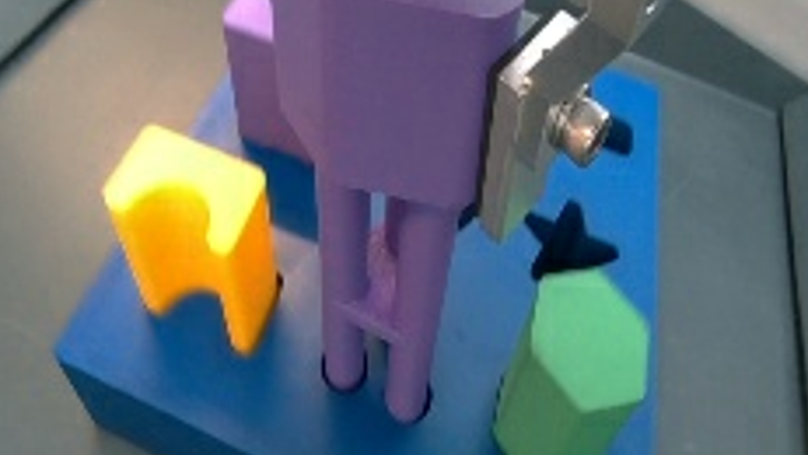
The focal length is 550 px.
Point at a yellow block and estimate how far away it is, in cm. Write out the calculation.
Pixel: (187, 218)
Opposite edges: (158, 314), (230, 158)
Size in pixels = sqrt((230 - 158)**2 + (314 - 158)**2) = 172 px
True size ~ 6.3 cm
Depth = focal length * true size / size in pixels = 550 * 6.3 / 172 = 20.1 cm
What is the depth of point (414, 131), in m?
0.12
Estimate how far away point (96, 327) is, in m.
0.21
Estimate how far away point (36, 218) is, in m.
0.29
